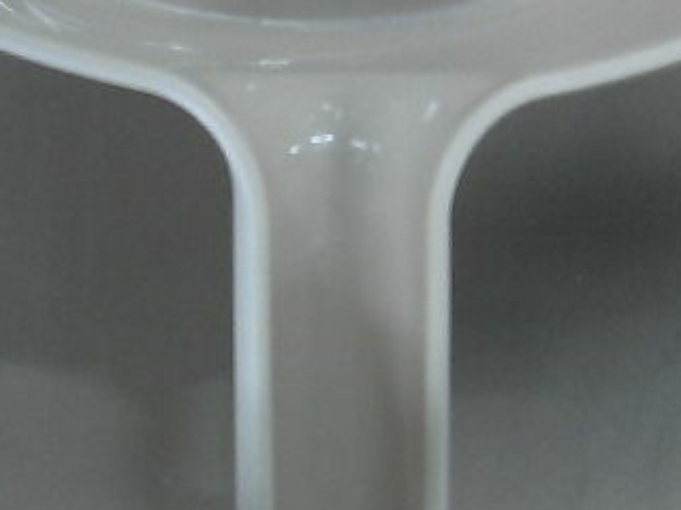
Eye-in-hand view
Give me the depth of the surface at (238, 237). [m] Roughly 0.159 meters
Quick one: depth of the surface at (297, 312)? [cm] Roughly 16.3 centimeters
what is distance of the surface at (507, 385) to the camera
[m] Roughly 0.228 meters
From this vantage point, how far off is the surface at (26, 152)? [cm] Roughly 20.2 centimeters
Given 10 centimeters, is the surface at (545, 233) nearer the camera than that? No
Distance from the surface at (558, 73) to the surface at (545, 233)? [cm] Roughly 6.6 centimeters
